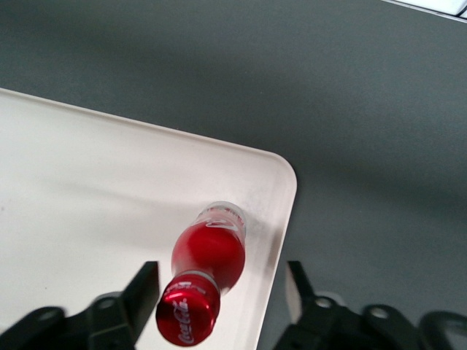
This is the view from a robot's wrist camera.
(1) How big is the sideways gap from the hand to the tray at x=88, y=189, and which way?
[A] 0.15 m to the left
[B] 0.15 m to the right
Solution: A
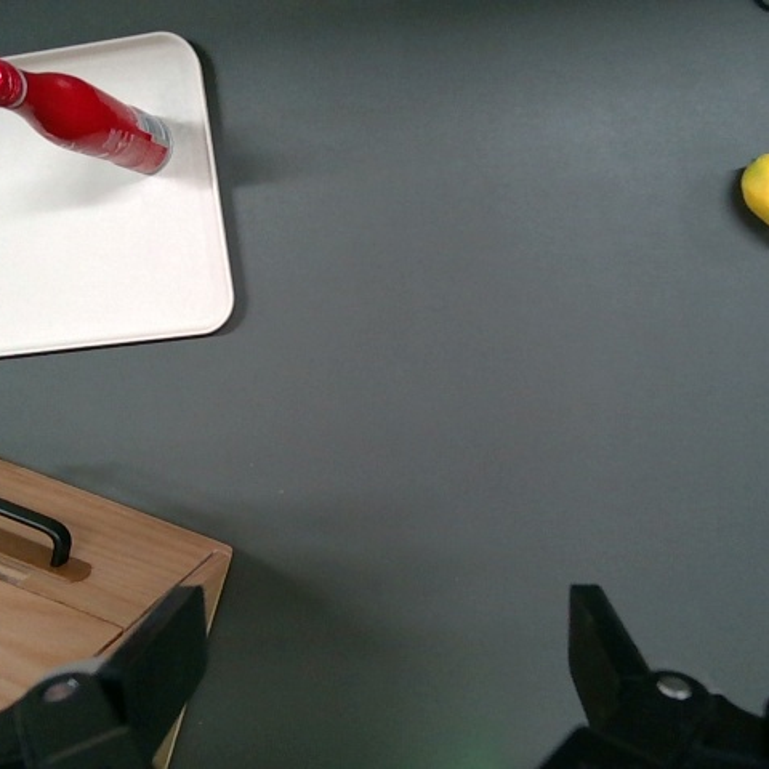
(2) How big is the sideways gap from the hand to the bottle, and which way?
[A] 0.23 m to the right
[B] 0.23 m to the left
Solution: B
